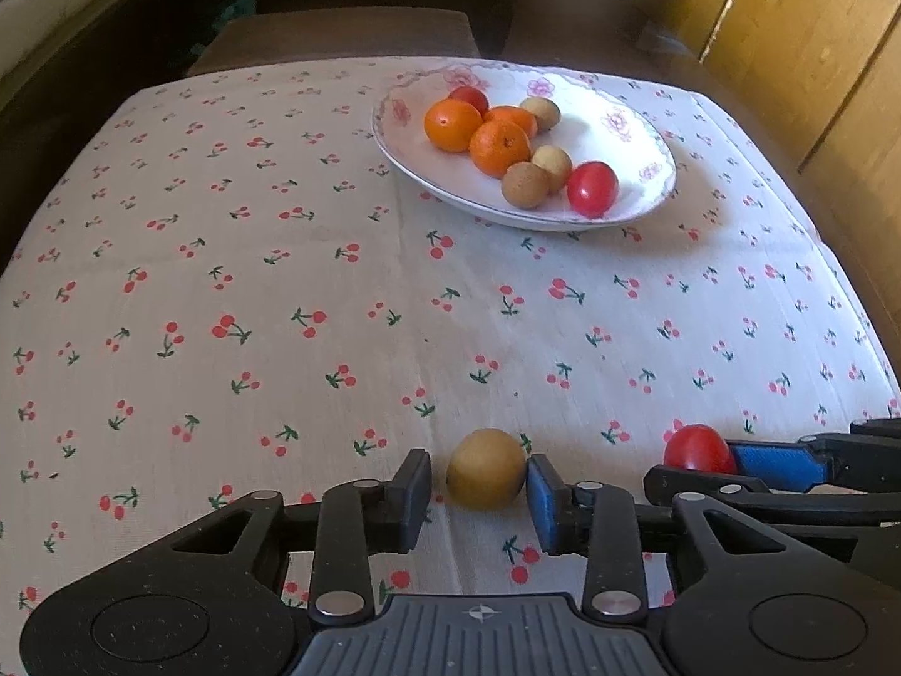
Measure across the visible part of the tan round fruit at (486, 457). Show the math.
Actual size ≈ 2.7 cm
Edge pixels: (483, 511), (488, 428)
Apparent size = √((488 - 483)² + (511 - 428)²) = 83 px
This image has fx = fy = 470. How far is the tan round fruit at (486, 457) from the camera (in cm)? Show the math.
Depth = focal length × actual size / apparent size = 470 × 2.7 / 83 = 15.3 cm
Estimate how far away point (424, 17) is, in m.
0.404
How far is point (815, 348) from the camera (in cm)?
23.8
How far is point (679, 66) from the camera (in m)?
0.951
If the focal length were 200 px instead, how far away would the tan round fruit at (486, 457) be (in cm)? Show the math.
Depth = focal length × actual size / apparent size = 200 × 2.7 / 83 = 6.5 cm
